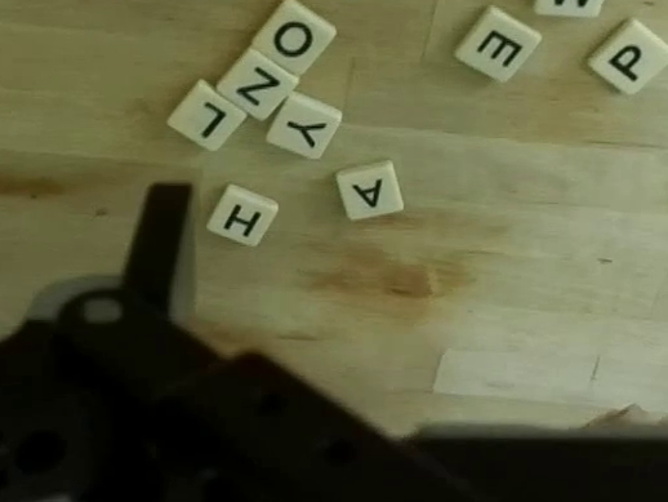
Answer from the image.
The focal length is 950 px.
Question: What is the distance between the camera and the tile located at (497, 48), in cm? No need to be exact.
Answer: 28 cm

Question: Can you tell whether the tile located at (497, 48) is broader than 0.9 cm?
Answer: yes

